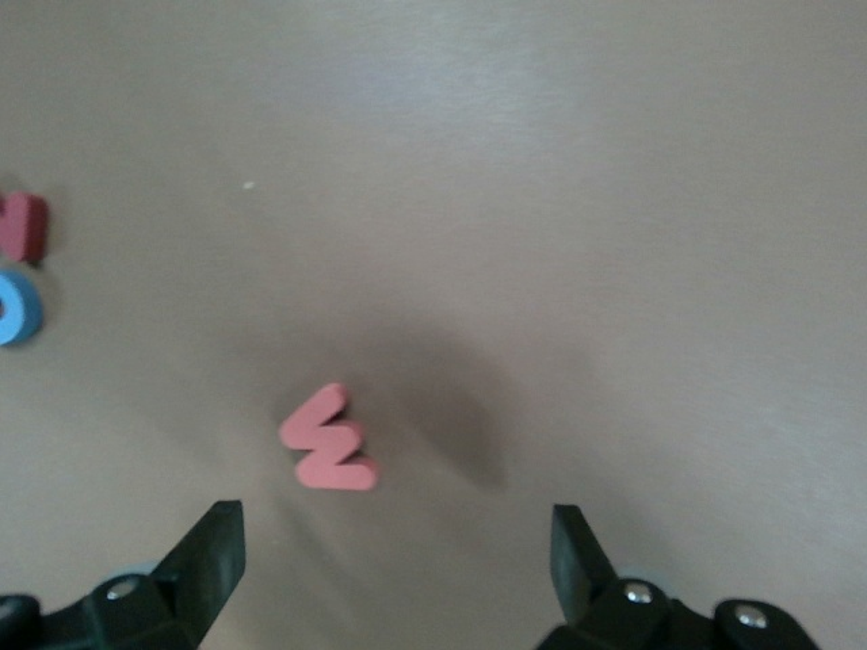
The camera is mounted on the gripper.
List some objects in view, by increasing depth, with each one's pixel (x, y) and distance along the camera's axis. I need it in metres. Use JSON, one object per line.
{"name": "red foam letter", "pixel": [23, 217], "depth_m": 0.168}
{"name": "pink foam letter", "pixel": [332, 461], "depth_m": 0.171}
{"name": "blue foam letter", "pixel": [22, 314], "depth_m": 0.173}

